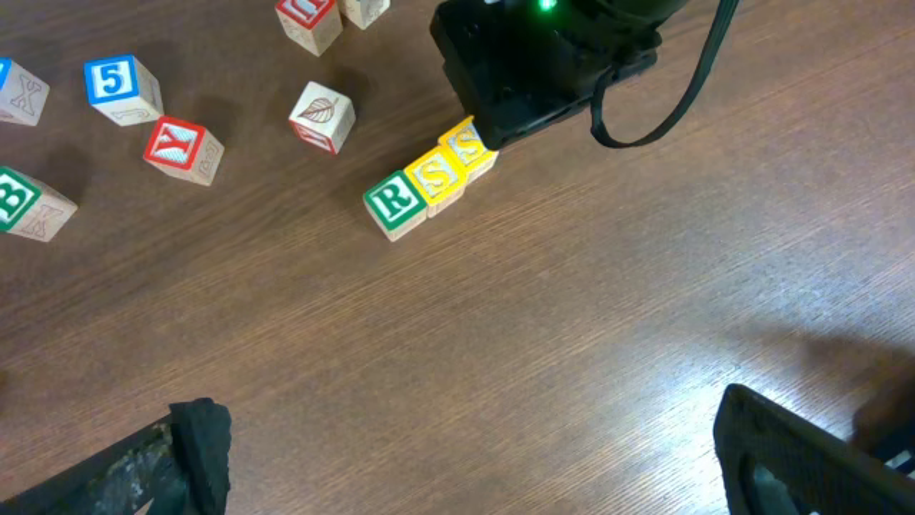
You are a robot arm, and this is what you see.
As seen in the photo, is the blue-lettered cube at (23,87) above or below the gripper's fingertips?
The blue-lettered cube at (23,87) appears above the gripper's fingertips in the photo.
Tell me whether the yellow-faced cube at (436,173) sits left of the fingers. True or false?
true
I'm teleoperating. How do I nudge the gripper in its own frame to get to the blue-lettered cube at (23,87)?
The gripper should go 279 millimetres to the left, 40 millimetres up and 243 millimetres forward.
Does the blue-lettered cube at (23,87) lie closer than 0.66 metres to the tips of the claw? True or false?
true
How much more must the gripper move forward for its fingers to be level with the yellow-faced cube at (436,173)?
Looks like 219 millimetres.
